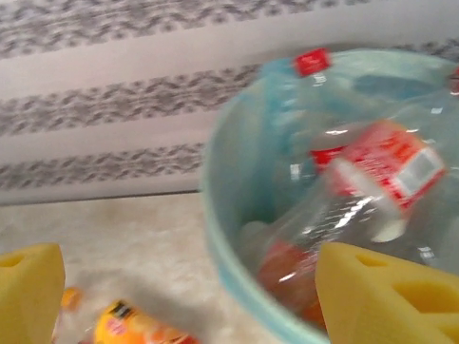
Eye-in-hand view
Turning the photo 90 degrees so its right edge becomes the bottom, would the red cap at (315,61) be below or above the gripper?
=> Below.
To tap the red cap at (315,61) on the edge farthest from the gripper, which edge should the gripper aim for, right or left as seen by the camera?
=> Right.
